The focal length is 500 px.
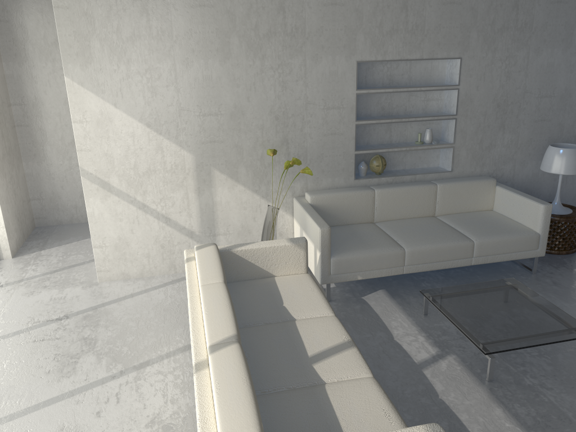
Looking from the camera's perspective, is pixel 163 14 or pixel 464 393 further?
pixel 163 14

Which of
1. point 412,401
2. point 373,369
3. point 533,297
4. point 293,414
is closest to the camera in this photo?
point 293,414

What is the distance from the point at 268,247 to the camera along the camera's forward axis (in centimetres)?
322

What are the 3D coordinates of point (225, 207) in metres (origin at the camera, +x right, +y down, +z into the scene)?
(-0.52, -0.07, 4.15)

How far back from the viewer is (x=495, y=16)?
4.15 m

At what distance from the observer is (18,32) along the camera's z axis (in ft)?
15.9

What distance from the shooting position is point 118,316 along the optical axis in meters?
3.58

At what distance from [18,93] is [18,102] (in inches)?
3.7

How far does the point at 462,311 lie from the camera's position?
10.3 feet

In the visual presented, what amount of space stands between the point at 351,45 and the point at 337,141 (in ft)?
2.52

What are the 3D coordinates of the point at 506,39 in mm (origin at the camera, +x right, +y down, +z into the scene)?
(1854, -1501, 4233)

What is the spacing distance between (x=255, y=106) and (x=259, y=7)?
0.73m

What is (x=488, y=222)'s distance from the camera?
411 cm

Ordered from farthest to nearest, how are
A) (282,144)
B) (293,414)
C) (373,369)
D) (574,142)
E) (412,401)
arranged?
(574,142) → (282,144) → (373,369) → (412,401) → (293,414)

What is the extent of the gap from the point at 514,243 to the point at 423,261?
771 mm

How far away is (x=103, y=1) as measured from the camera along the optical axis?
3.48 m

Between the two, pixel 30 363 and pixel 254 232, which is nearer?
pixel 30 363

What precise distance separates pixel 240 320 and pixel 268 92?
1949 mm

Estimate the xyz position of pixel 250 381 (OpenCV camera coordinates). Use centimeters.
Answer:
(-14, 60, 181)

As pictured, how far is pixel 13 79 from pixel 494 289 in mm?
4793

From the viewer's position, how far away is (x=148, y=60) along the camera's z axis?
12.0 feet

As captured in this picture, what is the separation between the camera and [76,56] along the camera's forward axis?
11.7 feet

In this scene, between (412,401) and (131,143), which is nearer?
(412,401)
